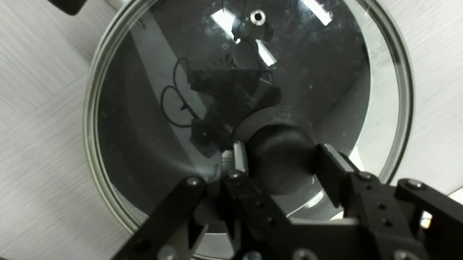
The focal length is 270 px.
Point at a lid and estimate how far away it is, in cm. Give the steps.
Location: (201, 61)
Edges: (85, 125), (408, 62)
Size in pixels = sqrt((408 - 85)^2 + (125 - 62)^2) = 329 px
Actual size ≈ 25.0 cm
Distance = focal length * actual size / size in pixels = 270 * 25.0 / 329 = 20.5 cm
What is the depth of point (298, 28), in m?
0.194
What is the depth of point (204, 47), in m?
0.185
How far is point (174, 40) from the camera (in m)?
0.181
